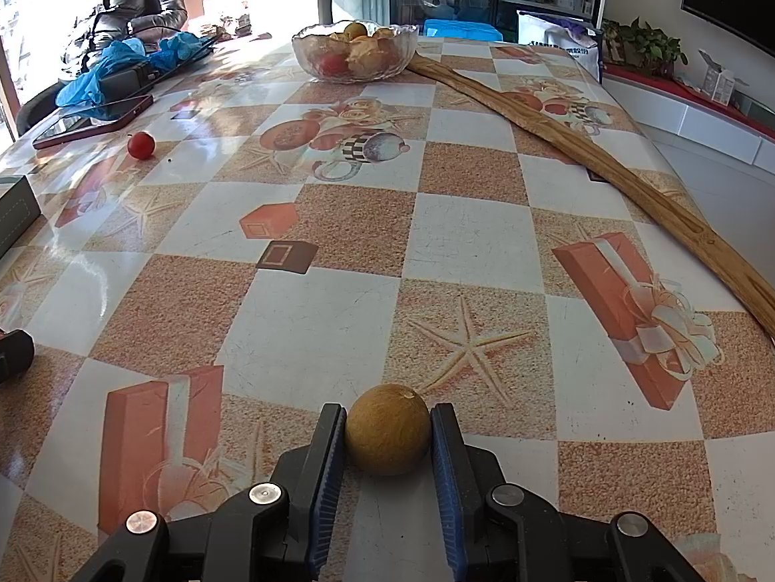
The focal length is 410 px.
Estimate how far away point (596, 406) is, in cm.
13.1
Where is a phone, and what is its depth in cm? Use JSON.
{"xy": [82, 122], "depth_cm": 33.5}
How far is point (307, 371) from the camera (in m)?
0.143
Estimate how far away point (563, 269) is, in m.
0.176
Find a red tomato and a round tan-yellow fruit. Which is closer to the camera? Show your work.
Red tomato: at (142, 146), depth ≈ 24.9 cm
Round tan-yellow fruit: at (389, 432), depth ≈ 10.3 cm
Depths: 10.3 < 24.9
Closer: round tan-yellow fruit
